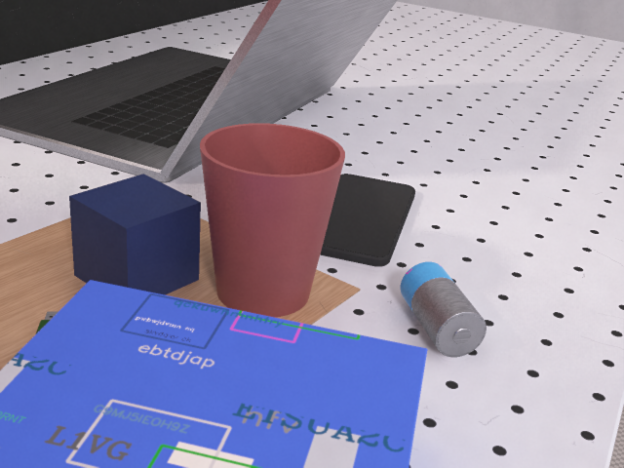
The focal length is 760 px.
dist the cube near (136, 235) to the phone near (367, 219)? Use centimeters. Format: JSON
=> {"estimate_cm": 21.2}
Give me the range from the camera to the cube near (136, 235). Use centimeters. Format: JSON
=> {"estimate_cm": 45.5}
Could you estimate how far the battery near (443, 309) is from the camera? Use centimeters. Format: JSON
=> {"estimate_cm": 45.6}
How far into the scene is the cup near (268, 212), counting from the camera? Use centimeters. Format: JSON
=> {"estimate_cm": 43.6}
